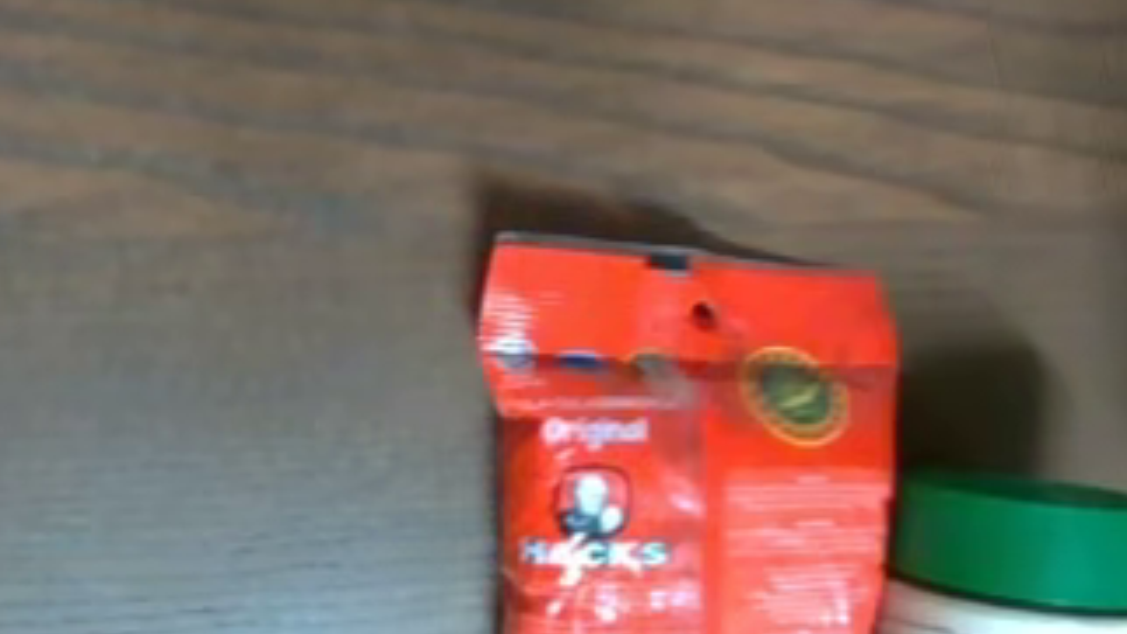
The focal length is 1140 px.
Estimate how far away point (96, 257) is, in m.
0.26
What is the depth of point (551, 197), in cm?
28.2
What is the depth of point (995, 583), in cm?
25.8
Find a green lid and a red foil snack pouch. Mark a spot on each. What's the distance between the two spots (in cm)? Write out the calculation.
Green lid: at (1016, 541), depth ≈ 25.7 cm
Red foil snack pouch: at (691, 369), depth ≈ 26.8 cm
Gap in the image plane ≈ 8.2 cm
Depth gap = 26.8 − 25.7 = 1.1 cm
Straight-line distance = √(gap in the image plane² + depth gap²) = √(8.2² + 1.1²) = 8.3 cm
